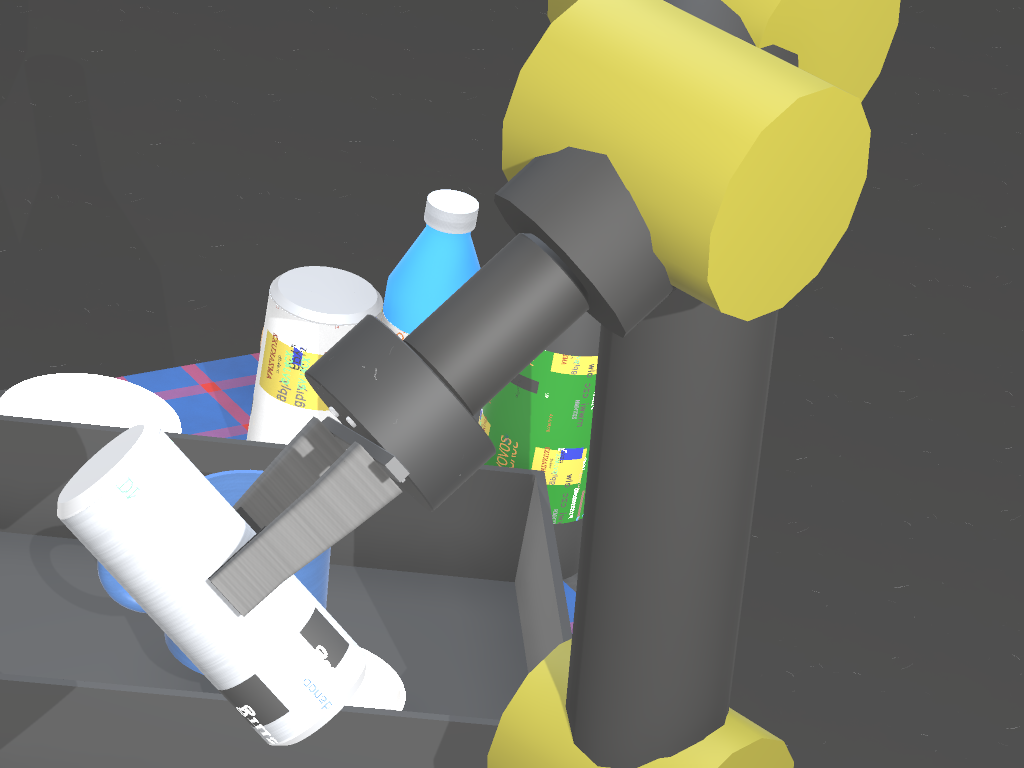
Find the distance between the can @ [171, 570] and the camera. Seen from the camera, the can @ [171, 570] lies at a depth of 1.51 m.
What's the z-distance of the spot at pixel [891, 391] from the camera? From where the picture was taken, the spot at pixel [891, 391] is about 4.38 m away.
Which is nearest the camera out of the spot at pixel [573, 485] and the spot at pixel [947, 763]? For the spot at pixel [573, 485] versus the spot at pixel [947, 763], closer to the camera is the spot at pixel [573, 485].
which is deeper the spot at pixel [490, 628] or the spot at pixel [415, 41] Out of the spot at pixel [490, 628] and the spot at pixel [415, 41], the one further from the camera is the spot at pixel [415, 41].
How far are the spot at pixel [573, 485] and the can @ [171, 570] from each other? From the spot at pixel [573, 485] to the can @ [171, 570] it is 0.71 m.
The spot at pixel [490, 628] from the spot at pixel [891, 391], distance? The real-world distance between the spot at pixel [490, 628] and the spot at pixel [891, 391] is approximately 2.25 m.
